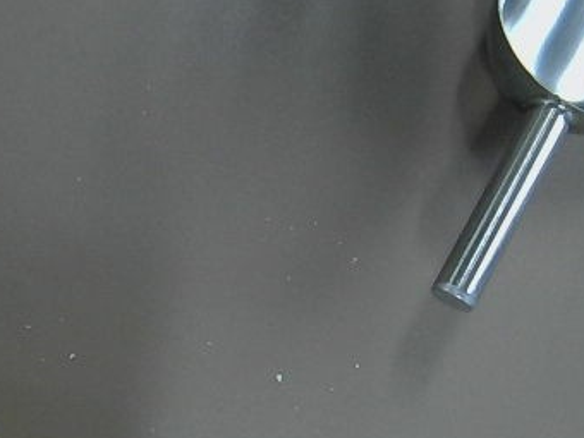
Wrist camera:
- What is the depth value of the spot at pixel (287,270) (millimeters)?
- 374mm, roughly.
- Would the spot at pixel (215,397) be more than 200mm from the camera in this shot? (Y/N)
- Y
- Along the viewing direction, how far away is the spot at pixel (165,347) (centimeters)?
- About 36.5cm from the camera.
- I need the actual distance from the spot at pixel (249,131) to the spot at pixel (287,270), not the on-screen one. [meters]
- That's roughly 0.068m.
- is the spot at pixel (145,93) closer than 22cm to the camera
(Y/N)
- N
